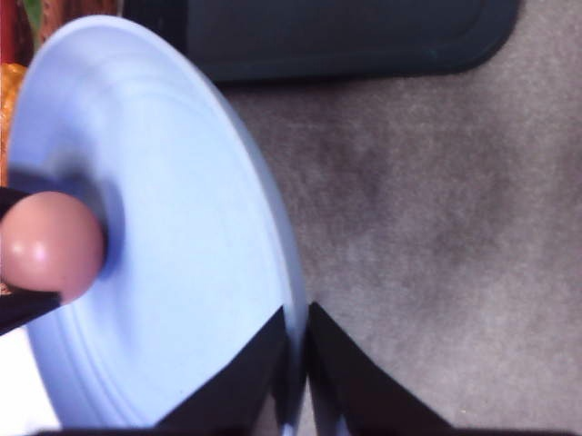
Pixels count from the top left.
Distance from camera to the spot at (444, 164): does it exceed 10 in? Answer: no
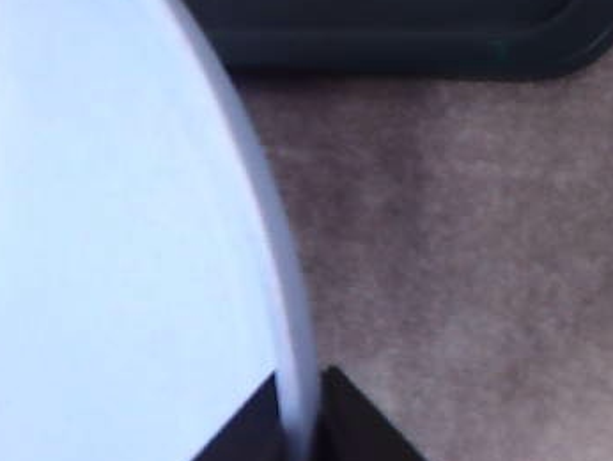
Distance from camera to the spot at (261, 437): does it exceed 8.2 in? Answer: no
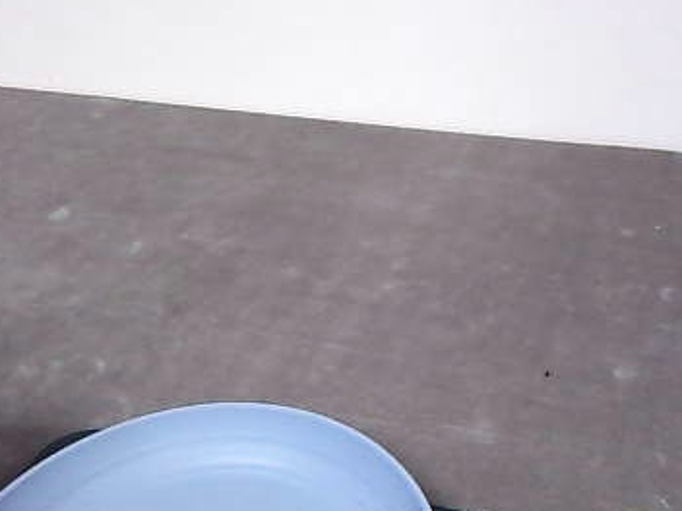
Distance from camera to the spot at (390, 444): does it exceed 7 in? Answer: yes
